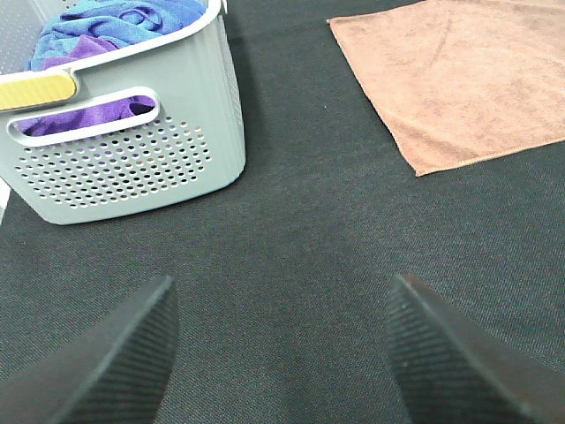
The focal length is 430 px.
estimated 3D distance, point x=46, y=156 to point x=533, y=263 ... 43.7 cm
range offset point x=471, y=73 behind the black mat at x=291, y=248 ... 13.4 cm
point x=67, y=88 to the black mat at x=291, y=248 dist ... 23.6 cm
